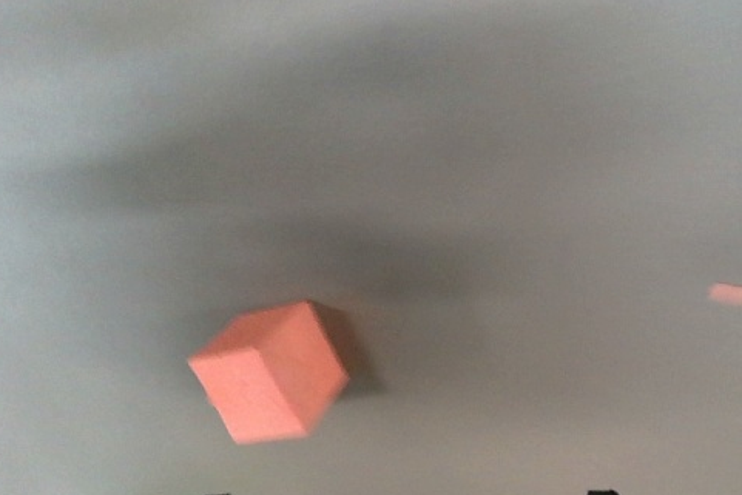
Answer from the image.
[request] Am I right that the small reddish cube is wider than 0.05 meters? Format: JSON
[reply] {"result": true}
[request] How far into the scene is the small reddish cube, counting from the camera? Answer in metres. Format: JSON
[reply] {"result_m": 0.330}
